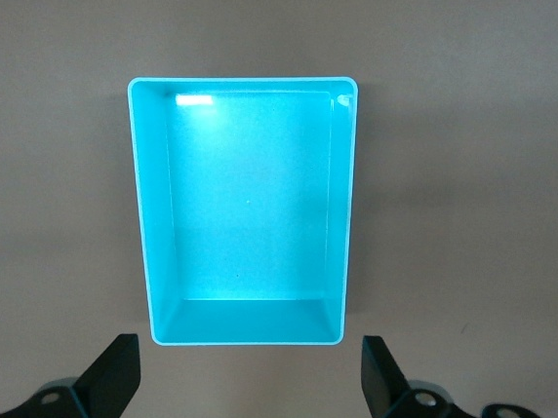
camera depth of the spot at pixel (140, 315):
0.57 meters
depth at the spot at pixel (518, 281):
0.57 meters
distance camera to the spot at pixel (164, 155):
0.50 meters
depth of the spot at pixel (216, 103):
0.50 meters
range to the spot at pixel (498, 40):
0.49 meters
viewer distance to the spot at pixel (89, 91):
0.49 meters
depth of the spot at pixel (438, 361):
0.61 meters
